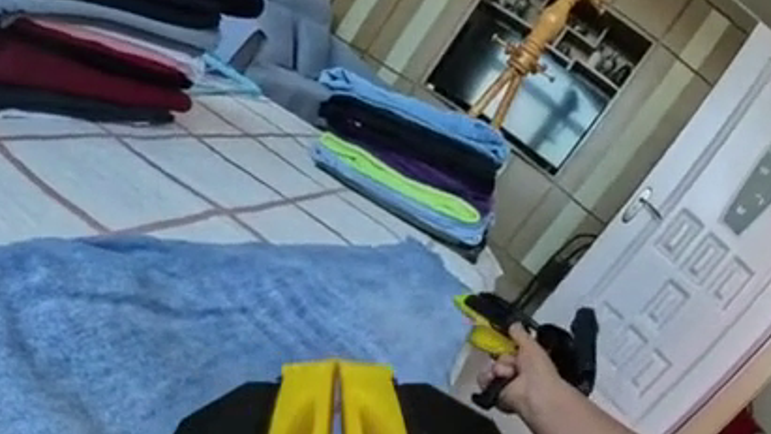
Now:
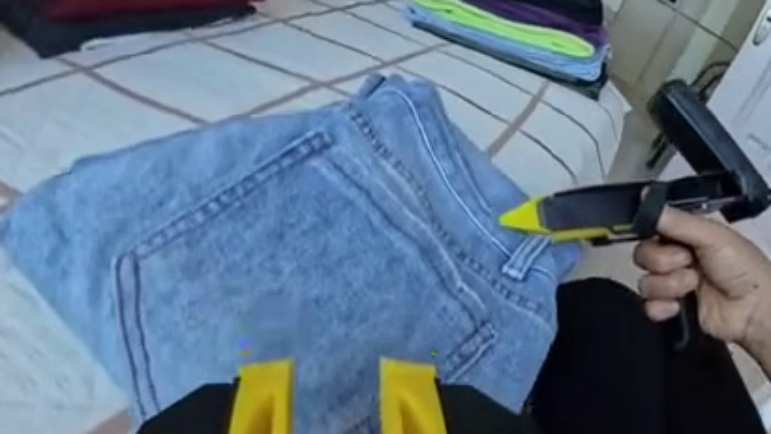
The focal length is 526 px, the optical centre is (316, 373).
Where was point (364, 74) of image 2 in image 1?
[264, 207]
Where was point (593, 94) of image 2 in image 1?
[471, 257]
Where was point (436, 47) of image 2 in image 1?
[334, 191]
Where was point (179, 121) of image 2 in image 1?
[76, 221]
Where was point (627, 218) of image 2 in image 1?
moved
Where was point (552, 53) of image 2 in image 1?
[440, 214]
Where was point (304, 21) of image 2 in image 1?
[217, 141]
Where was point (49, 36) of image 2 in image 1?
out of view
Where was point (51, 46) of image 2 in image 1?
out of view
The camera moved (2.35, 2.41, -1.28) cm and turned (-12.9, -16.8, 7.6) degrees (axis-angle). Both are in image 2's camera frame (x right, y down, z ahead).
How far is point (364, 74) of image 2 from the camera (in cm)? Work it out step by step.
Match in image 1: (264, 207)
Lens distortion: too large to triangulate
Depth by eye ≈ 67.7 cm
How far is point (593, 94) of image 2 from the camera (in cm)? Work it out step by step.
Match in image 1: (471, 257)
Lens distortion: too large to triangulate
Depth by eye ≈ 93.1 cm
